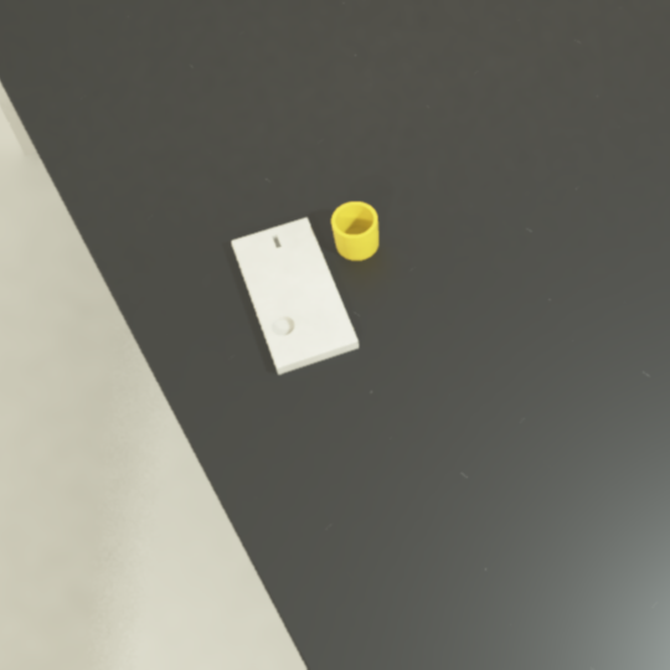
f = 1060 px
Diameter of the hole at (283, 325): 22 mm
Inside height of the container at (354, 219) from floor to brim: 36 mm
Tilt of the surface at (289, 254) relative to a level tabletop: 0°
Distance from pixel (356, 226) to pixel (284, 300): 115 mm
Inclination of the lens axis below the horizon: 57°
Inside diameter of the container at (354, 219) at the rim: 38 mm
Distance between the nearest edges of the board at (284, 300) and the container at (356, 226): 17 mm
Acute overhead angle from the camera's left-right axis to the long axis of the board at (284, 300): 72°
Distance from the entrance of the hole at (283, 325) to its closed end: 7 mm
